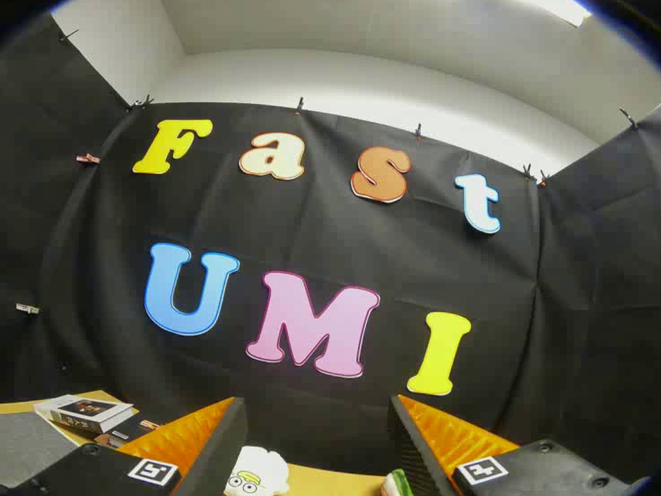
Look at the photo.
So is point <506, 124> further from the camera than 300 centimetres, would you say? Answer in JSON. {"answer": false}
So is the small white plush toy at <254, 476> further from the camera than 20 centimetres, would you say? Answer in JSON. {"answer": true}
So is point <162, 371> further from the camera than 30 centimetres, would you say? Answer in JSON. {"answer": true}
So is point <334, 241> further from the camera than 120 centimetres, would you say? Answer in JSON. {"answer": false}
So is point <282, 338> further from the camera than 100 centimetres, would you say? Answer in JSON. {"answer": false}
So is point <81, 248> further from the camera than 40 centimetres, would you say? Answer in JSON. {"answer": true}
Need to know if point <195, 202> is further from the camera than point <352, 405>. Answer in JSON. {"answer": true}
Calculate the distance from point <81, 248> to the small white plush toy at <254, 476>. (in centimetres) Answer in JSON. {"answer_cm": 104.1}
